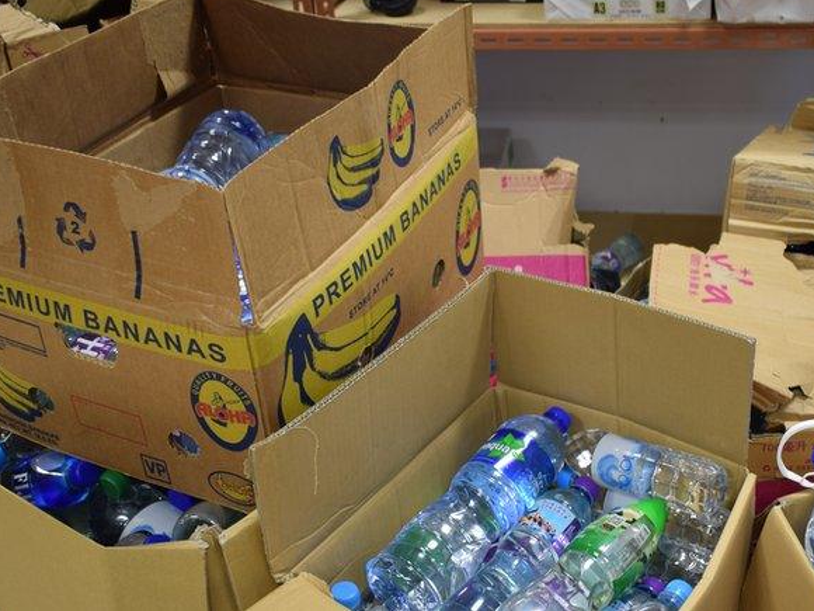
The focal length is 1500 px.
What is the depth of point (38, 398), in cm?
155.7
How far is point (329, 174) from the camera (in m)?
1.452
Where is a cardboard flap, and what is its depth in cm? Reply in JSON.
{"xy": [371, 427], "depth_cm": 149.5}
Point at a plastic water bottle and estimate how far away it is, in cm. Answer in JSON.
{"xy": [469, 514], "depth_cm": 159.1}
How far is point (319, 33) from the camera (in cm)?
175.2
